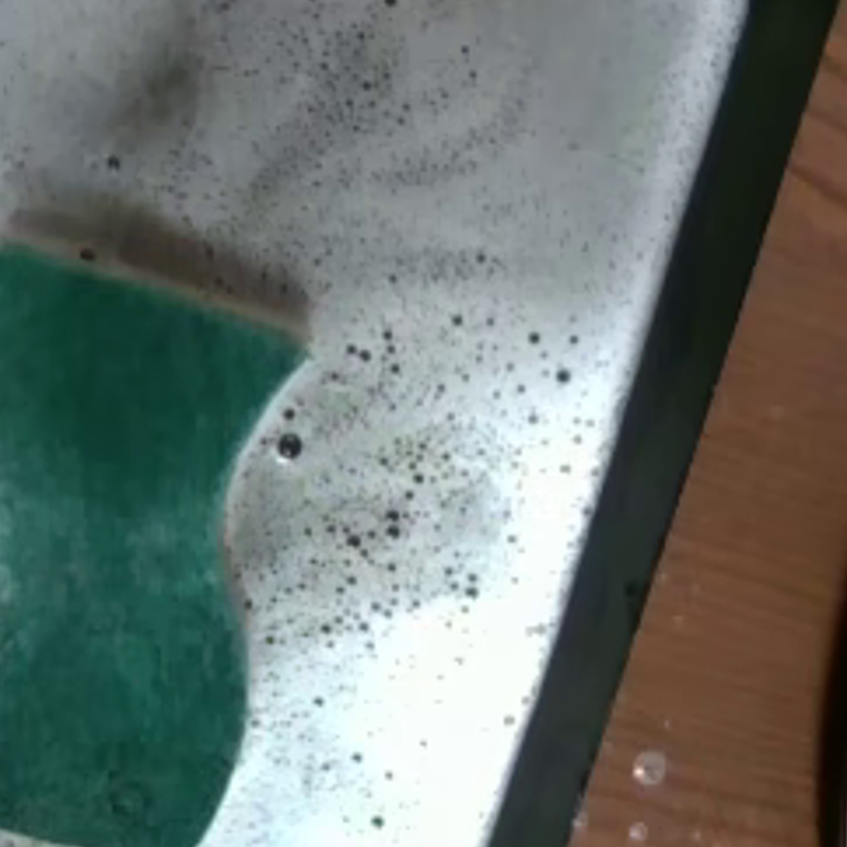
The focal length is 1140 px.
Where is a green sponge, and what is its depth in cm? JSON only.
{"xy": [96, 383], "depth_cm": 22.0}
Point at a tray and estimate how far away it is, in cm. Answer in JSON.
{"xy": [498, 236], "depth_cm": 25.4}
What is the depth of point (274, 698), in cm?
25.7
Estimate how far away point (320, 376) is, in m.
0.250
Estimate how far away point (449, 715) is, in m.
0.267
